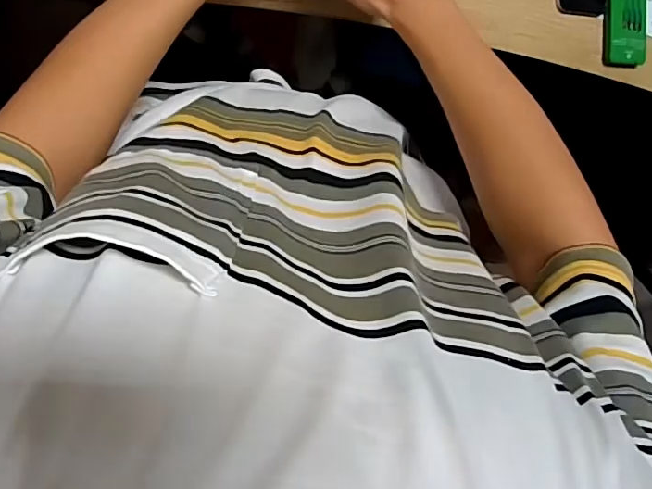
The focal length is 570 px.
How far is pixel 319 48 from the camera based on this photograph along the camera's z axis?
4.013 feet

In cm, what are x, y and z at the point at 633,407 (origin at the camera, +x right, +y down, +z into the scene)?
(17.1, 8.9, 27.1)

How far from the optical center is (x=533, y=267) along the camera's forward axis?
1.305 feet

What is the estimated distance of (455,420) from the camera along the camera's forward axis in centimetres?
20.2

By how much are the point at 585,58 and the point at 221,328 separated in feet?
2.096

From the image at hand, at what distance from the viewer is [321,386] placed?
0.197 m

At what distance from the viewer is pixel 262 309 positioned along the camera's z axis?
21.8cm

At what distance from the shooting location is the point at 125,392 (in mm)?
172

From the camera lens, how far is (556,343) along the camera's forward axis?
1.006 feet

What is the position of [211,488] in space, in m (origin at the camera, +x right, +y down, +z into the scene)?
(-0.032, 0.073, 0.156)

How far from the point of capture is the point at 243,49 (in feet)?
3.658

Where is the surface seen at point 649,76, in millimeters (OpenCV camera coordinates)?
(466, -225, 686)

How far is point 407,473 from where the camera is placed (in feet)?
0.581
